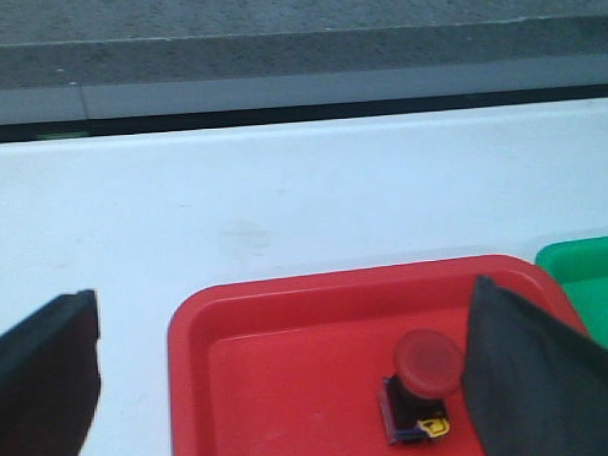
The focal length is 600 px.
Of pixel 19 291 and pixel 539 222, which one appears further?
pixel 539 222

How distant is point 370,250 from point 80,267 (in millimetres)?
213

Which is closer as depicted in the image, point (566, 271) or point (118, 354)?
point (118, 354)

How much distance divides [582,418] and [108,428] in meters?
0.336

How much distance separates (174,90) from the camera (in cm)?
49.5

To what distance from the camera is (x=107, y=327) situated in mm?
404

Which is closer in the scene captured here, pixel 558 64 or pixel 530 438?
pixel 530 438

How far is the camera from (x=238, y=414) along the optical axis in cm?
37.3

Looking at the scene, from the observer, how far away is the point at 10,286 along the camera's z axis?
0.418 metres

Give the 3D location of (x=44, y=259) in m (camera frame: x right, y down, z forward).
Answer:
(-0.187, 0.022, 0.435)

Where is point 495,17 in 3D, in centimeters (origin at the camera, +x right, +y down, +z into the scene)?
(15.9, -17.4, 50.0)

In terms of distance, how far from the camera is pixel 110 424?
0.365m

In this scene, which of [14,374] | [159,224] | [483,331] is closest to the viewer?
[14,374]

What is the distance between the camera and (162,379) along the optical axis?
38.4cm

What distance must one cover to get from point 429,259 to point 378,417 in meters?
0.131

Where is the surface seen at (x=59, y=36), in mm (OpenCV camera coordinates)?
(-184, -145, 445)

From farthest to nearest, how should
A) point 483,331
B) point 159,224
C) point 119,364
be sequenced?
point 159,224, point 119,364, point 483,331

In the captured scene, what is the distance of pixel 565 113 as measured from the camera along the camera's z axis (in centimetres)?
58.4

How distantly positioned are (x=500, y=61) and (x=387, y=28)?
11.5 cm

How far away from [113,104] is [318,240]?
208mm

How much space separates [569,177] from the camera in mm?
528

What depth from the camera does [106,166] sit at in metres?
0.495

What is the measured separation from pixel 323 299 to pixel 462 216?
15.6cm
